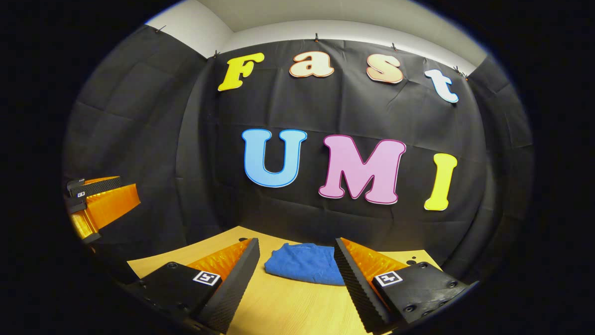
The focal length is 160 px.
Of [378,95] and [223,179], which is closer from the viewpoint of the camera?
[378,95]

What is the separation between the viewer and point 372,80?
22.64 inches

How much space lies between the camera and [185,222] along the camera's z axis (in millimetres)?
798

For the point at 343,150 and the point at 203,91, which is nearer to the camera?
the point at 343,150

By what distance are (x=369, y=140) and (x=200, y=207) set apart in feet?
3.227

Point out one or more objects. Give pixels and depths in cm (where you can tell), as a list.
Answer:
- blue garment (302, 263): 52.9 cm
- wooden desk (295, 310)

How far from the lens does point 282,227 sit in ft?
2.501

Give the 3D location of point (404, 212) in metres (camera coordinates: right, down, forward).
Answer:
(0.479, 0.223, 0.572)

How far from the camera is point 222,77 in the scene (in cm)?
74.5

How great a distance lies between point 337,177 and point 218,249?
643 mm

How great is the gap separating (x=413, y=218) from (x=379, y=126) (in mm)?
499

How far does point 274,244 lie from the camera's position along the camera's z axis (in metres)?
0.709

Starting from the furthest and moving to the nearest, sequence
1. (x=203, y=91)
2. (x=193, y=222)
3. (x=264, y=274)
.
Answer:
(x=193, y=222)
(x=203, y=91)
(x=264, y=274)

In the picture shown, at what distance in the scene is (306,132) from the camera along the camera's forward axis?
0.672 metres

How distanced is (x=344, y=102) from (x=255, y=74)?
50.2cm

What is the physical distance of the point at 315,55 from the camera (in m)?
0.638

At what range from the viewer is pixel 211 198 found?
82.7 cm

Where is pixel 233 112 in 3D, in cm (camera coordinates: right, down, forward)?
(-33.4, -32.6, 74.8)
